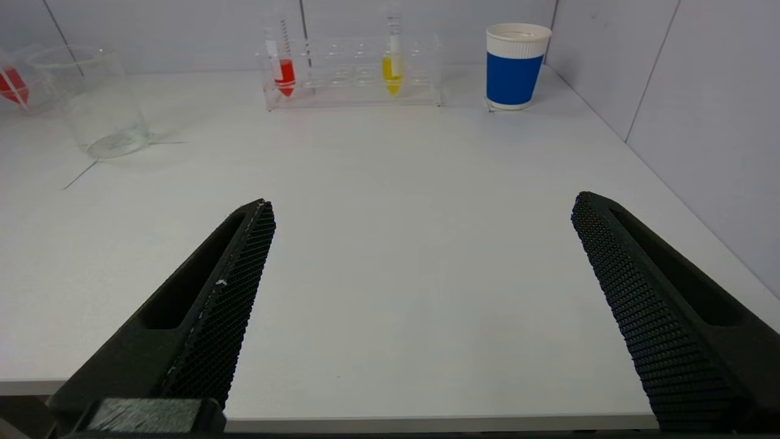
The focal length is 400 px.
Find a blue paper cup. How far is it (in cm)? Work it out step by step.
Position in the image: (518, 40)
Opposite edges: (487, 66), (540, 67)
Size in the image = √((540 − 487)² + (67 − 66)²) = 53 px
Physical size ≈ 6.3 cm
Depth = focal length × physical size / size in the image = 400 × 6.3 / 53 = 47.5 cm
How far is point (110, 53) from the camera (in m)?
0.403
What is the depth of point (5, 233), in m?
0.340
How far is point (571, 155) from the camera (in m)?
0.421
